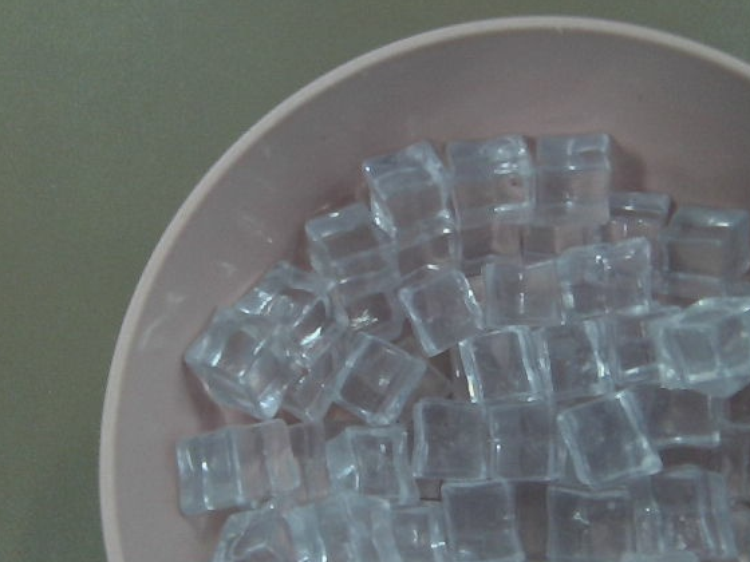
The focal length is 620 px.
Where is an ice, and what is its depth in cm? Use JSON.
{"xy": [232, 467], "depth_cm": 16.5}
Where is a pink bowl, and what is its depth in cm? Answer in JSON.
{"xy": [719, 134], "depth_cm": 16.4}
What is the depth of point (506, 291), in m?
0.19
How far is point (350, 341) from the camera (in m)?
0.19
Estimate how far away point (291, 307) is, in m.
0.18
